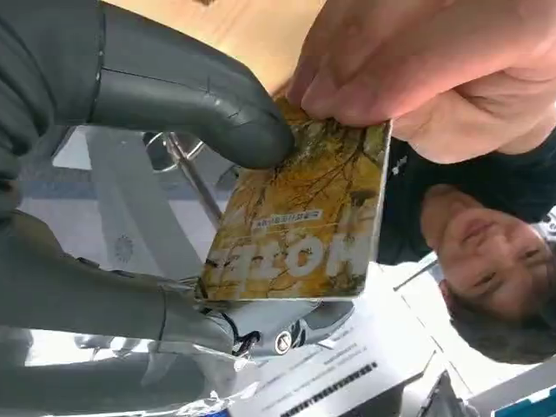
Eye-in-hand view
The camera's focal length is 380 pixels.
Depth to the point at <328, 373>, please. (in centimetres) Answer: 442.5
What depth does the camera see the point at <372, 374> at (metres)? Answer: 4.294
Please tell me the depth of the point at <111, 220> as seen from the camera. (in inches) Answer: 48.7
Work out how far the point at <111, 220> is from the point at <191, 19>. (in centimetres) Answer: 97.7
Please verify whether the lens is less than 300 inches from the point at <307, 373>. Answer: yep
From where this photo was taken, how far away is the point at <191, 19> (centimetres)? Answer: 40.8
